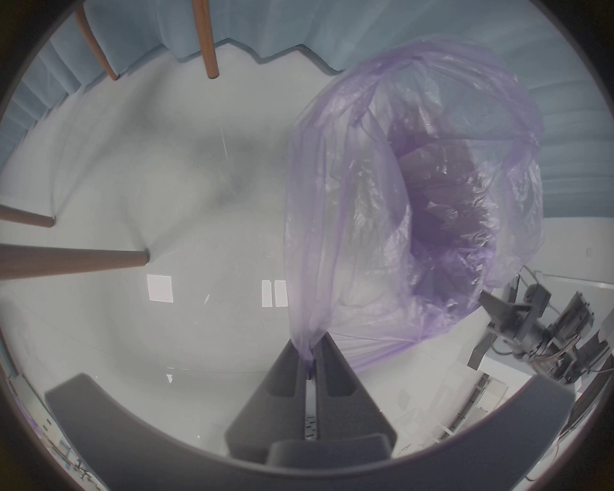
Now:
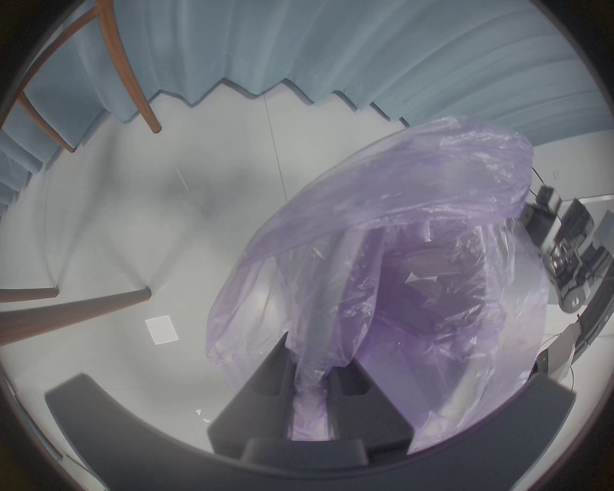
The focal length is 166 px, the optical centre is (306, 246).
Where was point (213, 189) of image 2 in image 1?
[258, 156]
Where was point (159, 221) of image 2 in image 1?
[182, 175]
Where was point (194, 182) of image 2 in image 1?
[238, 143]
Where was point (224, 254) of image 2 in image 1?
[249, 239]
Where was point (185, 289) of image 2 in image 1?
[189, 267]
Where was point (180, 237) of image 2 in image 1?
[201, 203]
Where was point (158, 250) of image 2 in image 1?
[170, 210]
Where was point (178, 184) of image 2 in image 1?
[218, 139]
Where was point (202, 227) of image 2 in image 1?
[232, 198]
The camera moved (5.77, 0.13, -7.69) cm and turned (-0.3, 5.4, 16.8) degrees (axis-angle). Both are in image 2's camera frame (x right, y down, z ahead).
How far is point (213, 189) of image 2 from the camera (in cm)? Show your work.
Match in image 1: (258, 156)
Lens distortion: too large to triangulate
Depth by eye ≈ 35.0 cm
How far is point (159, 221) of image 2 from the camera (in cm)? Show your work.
Match in image 1: (182, 175)
Lens distortion: too large to triangulate
Depth by eye ≈ 29.4 cm
